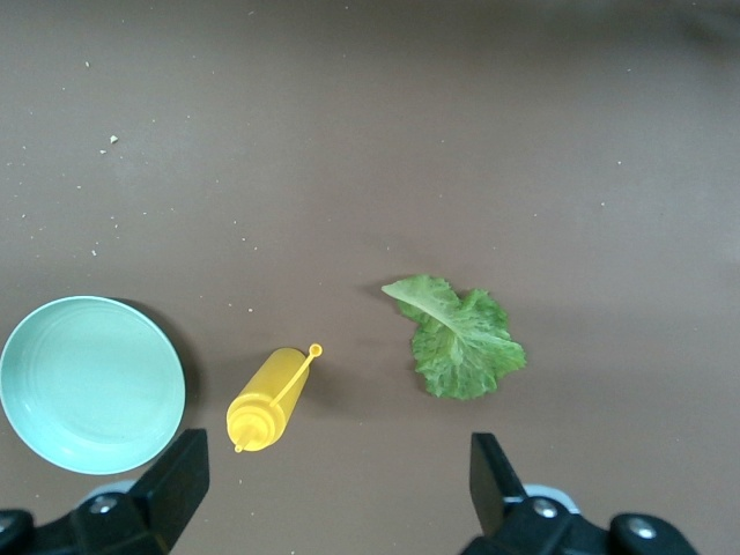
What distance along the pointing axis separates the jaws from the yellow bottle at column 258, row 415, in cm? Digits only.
17.6

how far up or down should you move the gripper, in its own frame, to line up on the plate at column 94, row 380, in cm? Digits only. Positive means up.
-9.1

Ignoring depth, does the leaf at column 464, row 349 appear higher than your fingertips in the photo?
yep

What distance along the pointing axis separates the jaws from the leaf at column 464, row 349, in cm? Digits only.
30.4

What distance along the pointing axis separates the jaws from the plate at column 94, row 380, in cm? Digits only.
32.4

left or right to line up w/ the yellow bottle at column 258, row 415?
left

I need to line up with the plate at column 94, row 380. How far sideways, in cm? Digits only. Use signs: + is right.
-29.6

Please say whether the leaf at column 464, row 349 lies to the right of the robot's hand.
yep

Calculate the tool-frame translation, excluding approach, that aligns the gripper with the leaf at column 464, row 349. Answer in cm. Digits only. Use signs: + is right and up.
(11.0, -5.0)

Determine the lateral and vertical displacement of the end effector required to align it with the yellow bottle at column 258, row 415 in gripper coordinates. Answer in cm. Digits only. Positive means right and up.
(-7.6, -6.6)

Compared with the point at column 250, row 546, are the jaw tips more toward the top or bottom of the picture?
top

